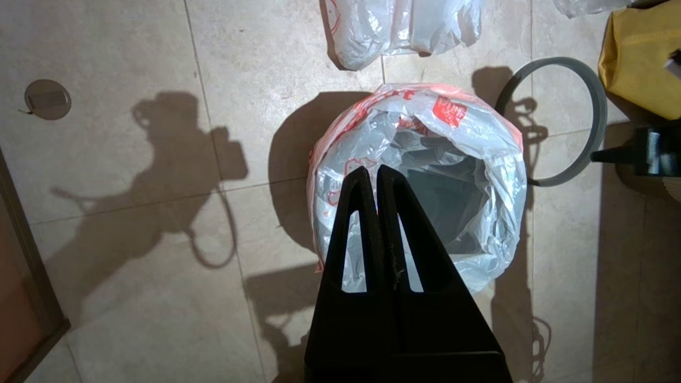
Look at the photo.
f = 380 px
Q1. Which object, the bin @ [443, 202] or pixel [648, 372], has more distance to the camera?
A1. pixel [648, 372]

Q2. 100 centimeters: is pixel [538, 130] farther than that from the camera? True or false?
A2. False.

Q3. depth of pixel [663, 104]
(Unit: centimetres)
A3. 66.6

Q4. Need depth of pixel [328, 103] from the camera. (Unit: centimetres)
A4. 66.7

Q5. Let me know the depth of pixel [197, 201]. (Unit: centimetres)
A5. 65.6

Q6. Depth reading at pixel [56, 357] in centimetres?
A6. 66.9

